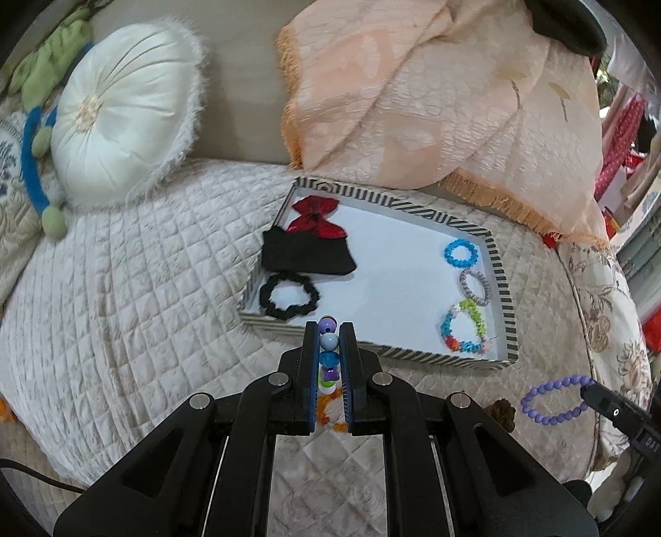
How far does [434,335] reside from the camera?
0.28m

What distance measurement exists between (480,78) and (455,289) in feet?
1.23

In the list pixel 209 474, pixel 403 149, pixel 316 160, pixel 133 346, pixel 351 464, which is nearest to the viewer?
pixel 209 474

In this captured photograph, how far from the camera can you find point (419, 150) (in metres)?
0.38

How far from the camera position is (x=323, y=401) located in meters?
0.22

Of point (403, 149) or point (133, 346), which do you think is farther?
point (403, 149)

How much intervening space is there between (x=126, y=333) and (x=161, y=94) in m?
0.35

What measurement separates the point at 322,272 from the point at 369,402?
0.745 ft

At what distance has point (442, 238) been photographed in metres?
0.38

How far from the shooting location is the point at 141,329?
23.4cm

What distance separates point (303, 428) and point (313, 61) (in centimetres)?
44.8

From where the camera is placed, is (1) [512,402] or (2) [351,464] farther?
(1) [512,402]

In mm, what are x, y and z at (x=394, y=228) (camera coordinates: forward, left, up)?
(375, -102, 65)

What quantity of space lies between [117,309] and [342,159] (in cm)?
42.3

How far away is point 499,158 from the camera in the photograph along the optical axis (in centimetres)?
35.3

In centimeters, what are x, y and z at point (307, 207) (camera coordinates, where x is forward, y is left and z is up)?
(35.6, 2.9, 9.0)

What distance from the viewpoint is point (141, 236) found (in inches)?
12.22

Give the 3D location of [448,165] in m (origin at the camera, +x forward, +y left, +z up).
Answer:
(0.375, -0.208, 0.182)

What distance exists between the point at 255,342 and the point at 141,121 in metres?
0.37

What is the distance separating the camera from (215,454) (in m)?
0.06

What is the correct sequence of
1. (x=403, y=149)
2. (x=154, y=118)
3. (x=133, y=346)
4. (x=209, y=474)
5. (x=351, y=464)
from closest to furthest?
(x=209, y=474) → (x=351, y=464) → (x=133, y=346) → (x=154, y=118) → (x=403, y=149)

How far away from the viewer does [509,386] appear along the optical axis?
0.25 m

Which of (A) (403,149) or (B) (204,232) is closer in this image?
(B) (204,232)
